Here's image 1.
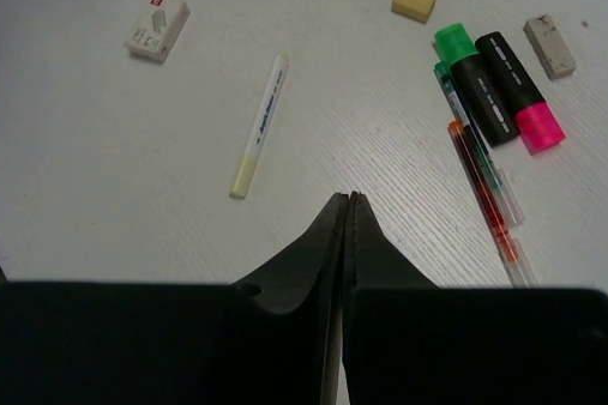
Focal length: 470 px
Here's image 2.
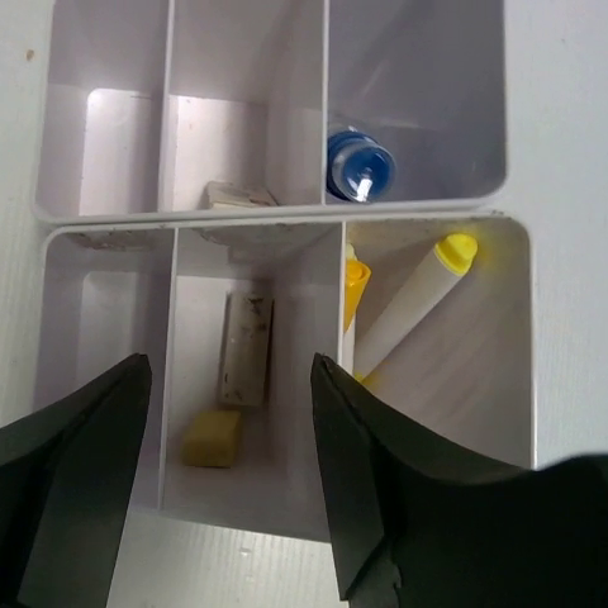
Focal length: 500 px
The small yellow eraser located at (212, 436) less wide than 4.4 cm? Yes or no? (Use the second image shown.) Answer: yes
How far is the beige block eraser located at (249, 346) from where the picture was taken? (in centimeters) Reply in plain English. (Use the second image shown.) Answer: The depth is 24.8 cm.
